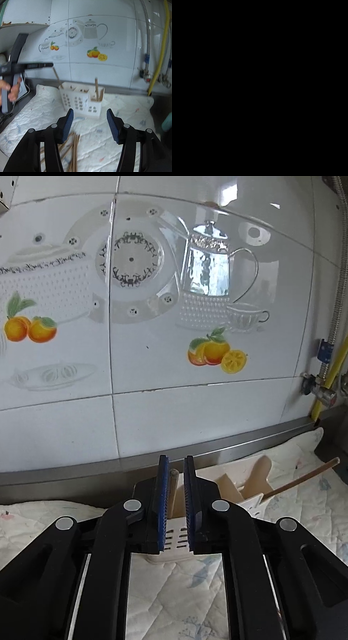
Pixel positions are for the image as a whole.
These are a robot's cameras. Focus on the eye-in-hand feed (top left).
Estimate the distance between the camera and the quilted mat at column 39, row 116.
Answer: 365 mm
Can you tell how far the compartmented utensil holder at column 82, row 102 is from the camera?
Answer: 329 mm
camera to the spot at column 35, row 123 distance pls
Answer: 323 mm
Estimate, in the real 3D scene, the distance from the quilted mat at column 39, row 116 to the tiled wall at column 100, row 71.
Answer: 401 mm
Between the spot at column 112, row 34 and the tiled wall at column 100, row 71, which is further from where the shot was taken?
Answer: The tiled wall at column 100, row 71
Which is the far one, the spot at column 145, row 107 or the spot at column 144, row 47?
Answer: The spot at column 145, row 107
